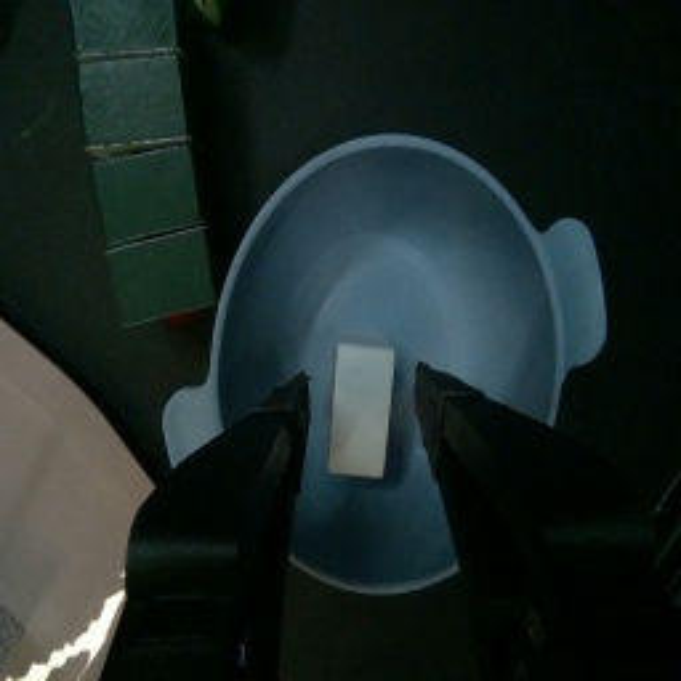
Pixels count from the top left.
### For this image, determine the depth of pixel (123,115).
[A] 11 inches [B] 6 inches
B

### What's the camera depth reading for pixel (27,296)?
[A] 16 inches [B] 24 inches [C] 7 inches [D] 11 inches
C

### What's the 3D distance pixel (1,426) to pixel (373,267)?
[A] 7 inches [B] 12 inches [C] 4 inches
A

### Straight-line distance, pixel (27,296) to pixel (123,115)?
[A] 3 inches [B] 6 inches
A

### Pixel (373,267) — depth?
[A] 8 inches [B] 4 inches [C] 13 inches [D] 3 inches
A

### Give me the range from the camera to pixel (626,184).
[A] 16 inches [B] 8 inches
B

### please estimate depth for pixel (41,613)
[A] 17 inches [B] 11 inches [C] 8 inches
C

